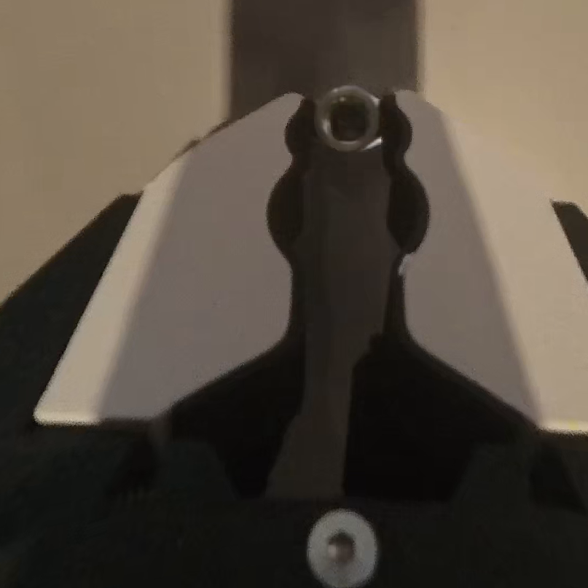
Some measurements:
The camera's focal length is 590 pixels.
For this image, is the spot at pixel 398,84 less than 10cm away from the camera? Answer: No.
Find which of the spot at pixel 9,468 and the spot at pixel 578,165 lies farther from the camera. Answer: spot at pixel 578,165
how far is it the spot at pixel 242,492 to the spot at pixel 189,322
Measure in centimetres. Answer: 9.1
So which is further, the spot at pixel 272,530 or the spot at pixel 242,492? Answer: spot at pixel 242,492
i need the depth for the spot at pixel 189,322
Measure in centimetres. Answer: 7.8
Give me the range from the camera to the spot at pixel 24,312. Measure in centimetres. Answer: 8.1
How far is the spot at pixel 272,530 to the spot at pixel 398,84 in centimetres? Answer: 10.8
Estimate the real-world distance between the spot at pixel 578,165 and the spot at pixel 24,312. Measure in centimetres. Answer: 11.9
